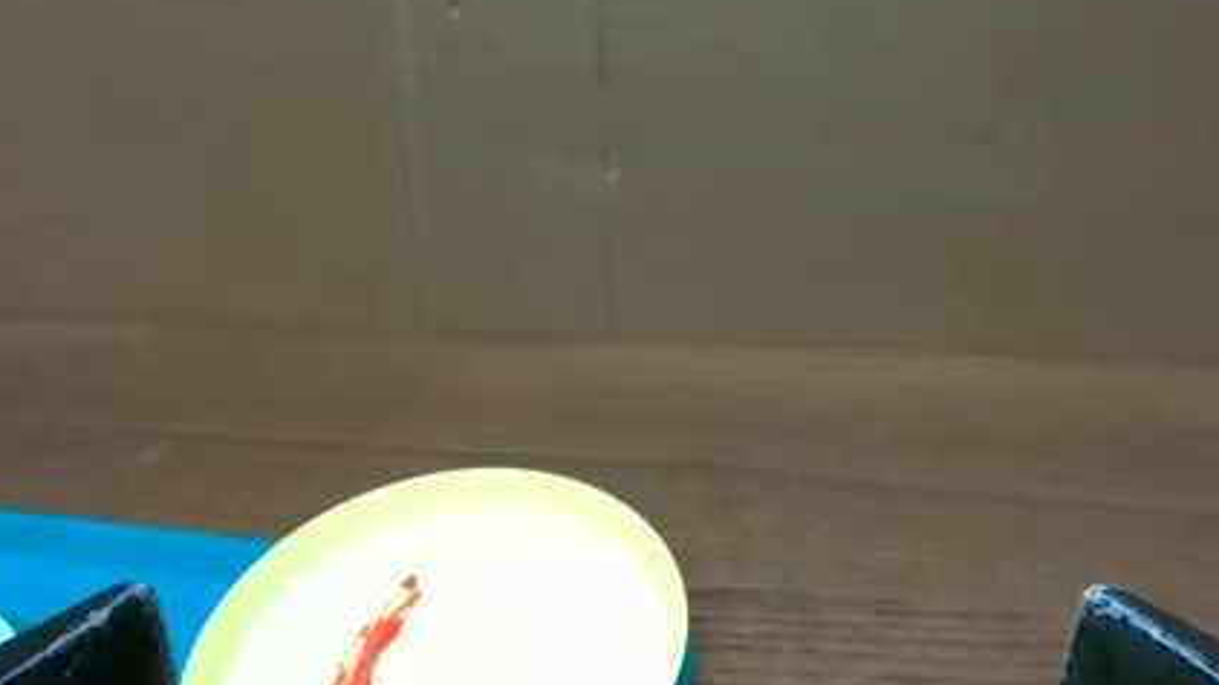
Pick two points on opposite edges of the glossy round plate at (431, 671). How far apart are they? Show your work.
True size ≈ 18.9 cm
Opposite edges: (197, 641), (686, 641)
Size in the image = 686 - 197 = 489 px
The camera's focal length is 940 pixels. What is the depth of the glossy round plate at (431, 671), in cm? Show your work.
Depth = focal length * true size / size in the image = 940 * 18.9 / 489 = 36.3 cm
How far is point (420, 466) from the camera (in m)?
0.541
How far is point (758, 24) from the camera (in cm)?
57.1
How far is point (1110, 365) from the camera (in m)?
0.592
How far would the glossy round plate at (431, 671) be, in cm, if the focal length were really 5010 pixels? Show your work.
Depth = focal length * true size / size in the image = 5010 * 18.9 / 489 = 193.6 cm
